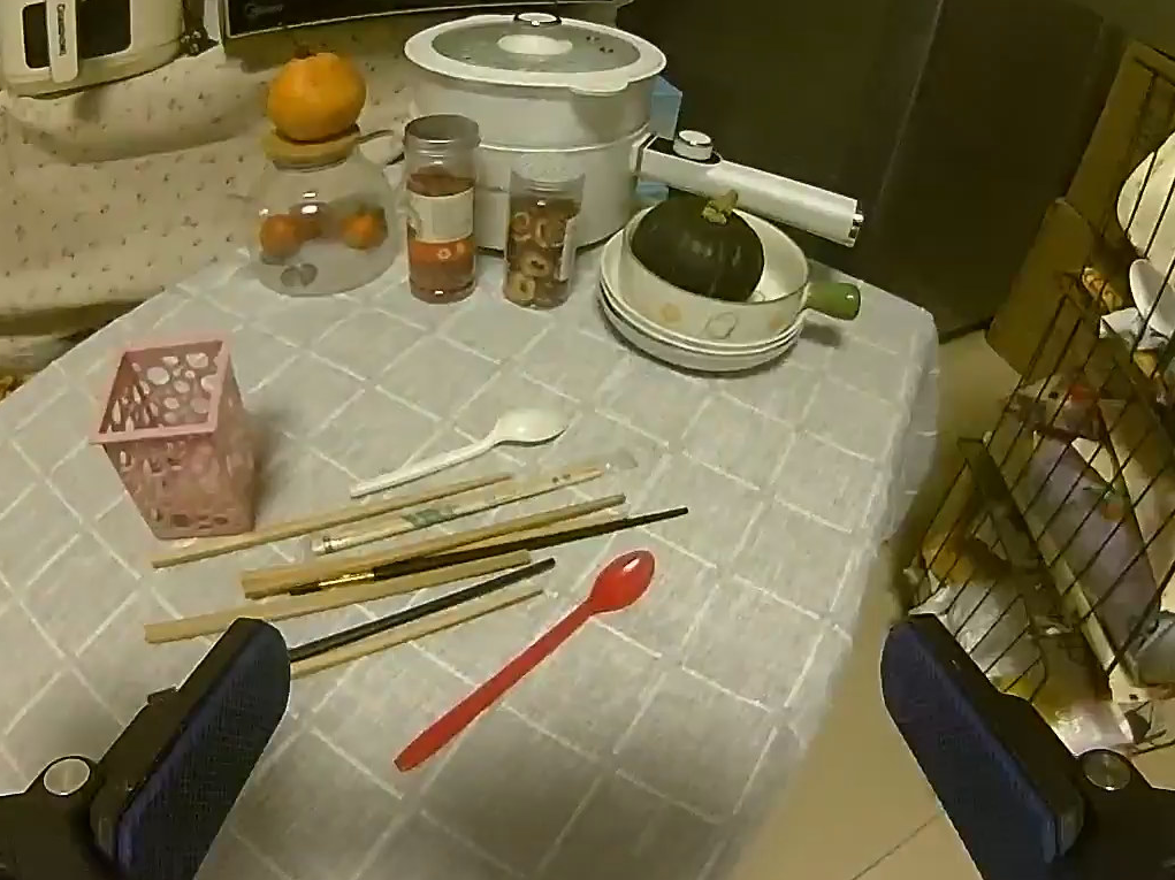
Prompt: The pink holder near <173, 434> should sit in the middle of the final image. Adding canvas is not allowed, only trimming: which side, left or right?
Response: right

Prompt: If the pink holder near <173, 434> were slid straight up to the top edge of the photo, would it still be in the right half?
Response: no

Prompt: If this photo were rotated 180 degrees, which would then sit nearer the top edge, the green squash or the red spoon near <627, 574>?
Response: the red spoon

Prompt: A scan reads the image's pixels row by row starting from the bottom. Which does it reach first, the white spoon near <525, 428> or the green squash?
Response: the white spoon

